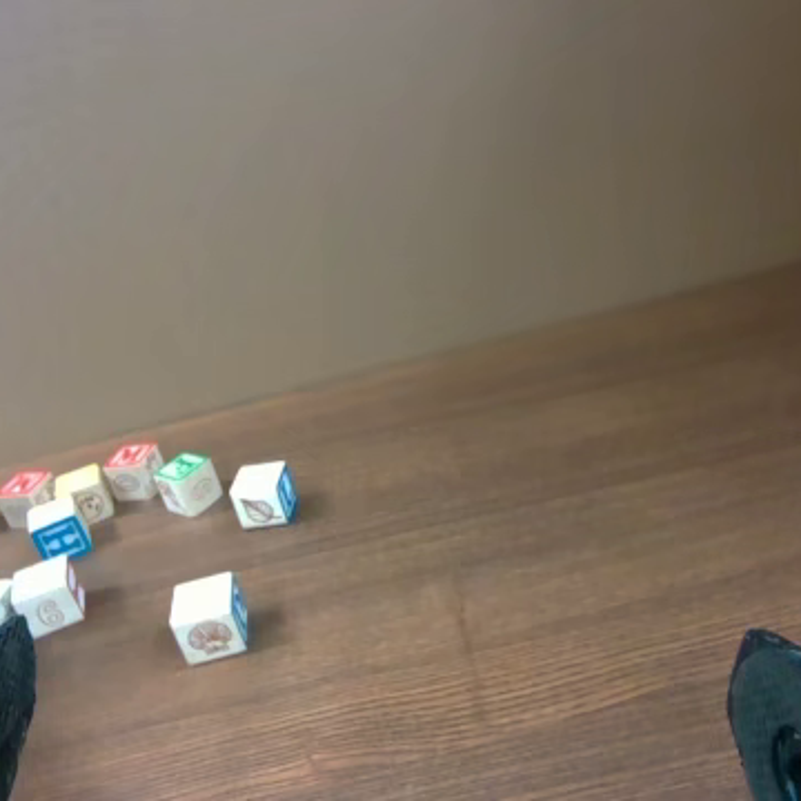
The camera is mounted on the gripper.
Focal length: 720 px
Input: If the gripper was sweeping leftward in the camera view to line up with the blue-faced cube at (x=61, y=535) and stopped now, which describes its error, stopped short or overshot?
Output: stopped short
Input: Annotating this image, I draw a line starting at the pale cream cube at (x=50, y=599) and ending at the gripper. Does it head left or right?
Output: right
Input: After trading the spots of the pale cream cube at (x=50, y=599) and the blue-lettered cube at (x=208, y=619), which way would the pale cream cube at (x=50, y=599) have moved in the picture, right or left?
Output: right
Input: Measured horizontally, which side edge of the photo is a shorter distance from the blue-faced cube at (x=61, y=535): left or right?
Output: left
